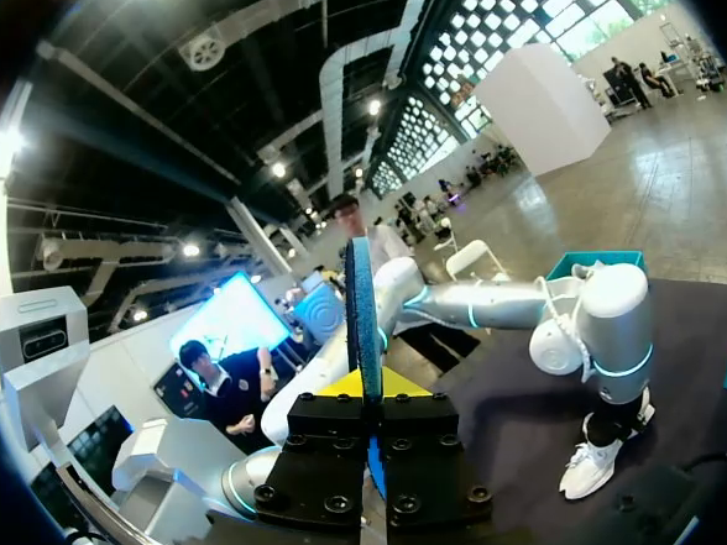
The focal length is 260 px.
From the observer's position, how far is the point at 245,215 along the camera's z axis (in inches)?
225.52

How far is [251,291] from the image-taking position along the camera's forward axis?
1930 mm

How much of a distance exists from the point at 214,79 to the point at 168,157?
1.56 metres

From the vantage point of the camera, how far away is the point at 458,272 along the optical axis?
229.2cm

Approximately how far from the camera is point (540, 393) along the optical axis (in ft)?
1.89

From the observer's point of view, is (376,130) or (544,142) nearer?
(544,142)

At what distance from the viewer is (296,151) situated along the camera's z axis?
5.83 meters

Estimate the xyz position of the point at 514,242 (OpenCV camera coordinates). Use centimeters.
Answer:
(222.1, -44.0, 335.1)

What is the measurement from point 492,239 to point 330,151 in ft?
15.43

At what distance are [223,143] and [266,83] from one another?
4.658 feet

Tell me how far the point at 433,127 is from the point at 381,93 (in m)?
1.89

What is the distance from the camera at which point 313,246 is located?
23.257 feet

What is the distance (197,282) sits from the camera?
5.81 metres

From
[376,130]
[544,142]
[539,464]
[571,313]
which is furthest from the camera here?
[376,130]

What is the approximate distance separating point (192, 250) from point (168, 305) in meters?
1.52

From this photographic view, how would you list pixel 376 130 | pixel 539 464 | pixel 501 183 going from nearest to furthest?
pixel 539 464 → pixel 501 183 → pixel 376 130

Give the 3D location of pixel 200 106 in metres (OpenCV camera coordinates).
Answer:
(-2.641, -2.638, 2.930)

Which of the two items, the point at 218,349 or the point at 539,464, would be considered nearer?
the point at 539,464

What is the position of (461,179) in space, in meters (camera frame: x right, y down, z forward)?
(2.894, -2.763, 6.990)

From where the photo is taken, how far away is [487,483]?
44.4 centimetres

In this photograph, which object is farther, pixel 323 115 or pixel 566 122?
pixel 323 115

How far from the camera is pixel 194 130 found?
324.4 cm

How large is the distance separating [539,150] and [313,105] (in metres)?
5.18
